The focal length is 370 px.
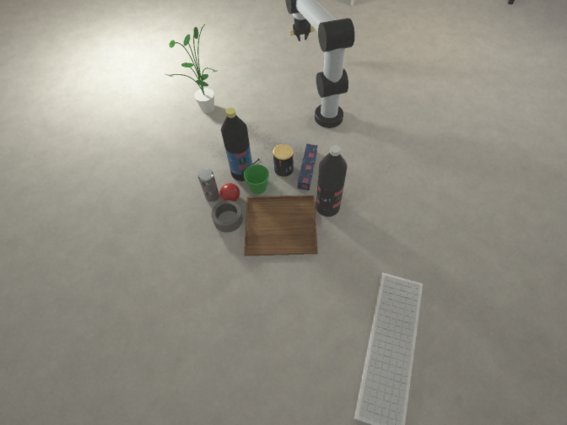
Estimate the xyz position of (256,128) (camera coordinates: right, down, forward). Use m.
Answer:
(-0.115, -0.354, 1.581)

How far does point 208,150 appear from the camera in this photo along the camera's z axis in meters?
1.52

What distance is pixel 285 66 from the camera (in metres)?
1.80

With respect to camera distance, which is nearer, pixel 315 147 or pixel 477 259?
pixel 477 259

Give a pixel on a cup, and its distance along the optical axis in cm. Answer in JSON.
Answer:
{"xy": [256, 177], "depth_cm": 141.8}

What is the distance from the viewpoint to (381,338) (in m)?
1.09

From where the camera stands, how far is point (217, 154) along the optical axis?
150.9cm

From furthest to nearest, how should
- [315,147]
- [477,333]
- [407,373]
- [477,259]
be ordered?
1. [315,147]
2. [477,259]
3. [477,333]
4. [407,373]

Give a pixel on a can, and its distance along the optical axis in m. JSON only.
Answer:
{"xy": [208, 185], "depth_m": 1.298}

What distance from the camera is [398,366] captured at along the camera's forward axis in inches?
41.21

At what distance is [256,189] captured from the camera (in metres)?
1.36

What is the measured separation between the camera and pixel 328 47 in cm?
126.7

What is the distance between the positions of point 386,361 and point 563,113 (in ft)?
4.47

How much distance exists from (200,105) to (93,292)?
0.85 meters

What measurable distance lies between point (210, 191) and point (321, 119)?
56.5 centimetres

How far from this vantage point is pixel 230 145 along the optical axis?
50.00 inches

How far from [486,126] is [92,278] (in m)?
1.62

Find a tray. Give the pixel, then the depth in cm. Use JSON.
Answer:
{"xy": [280, 225], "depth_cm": 132.1}

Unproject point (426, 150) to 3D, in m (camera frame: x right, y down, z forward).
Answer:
(0.577, -0.251, 1.492)

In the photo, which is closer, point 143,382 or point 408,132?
point 143,382
